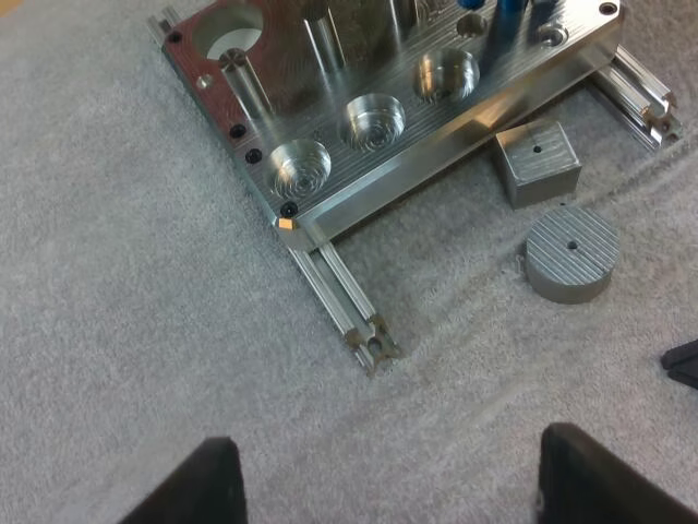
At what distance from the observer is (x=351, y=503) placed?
14.44 inches

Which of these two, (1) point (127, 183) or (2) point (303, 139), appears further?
(1) point (127, 183)

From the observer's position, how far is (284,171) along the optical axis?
39.5cm

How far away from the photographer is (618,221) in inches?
15.90

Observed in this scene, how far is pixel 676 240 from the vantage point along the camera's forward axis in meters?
0.393

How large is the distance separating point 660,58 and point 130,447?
1.378 feet

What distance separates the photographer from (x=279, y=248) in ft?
1.438

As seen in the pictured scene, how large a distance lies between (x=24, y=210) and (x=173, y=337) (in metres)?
0.166

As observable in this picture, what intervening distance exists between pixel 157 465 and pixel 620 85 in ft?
1.190

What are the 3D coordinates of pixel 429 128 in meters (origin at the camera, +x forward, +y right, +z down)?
(0.386, 0.038, -0.085)

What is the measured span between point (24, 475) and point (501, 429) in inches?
11.33

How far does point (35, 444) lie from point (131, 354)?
78 millimetres

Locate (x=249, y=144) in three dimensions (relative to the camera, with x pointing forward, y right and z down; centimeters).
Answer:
(40.4, -6.9, -7.9)

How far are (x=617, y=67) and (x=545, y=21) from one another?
0.061m

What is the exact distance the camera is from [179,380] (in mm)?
414

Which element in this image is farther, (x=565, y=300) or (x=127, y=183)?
(x=127, y=183)

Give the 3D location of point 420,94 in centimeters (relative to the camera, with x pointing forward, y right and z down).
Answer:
(39.7, 3.4, -10.7)

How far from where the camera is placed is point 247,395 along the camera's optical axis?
40.2 cm

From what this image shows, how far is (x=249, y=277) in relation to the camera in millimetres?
434

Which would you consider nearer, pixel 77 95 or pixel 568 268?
pixel 568 268

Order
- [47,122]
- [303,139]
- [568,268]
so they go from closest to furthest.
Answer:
[568,268] < [303,139] < [47,122]

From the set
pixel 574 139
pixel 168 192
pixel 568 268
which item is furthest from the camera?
pixel 168 192

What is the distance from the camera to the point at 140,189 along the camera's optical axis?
18.81 inches
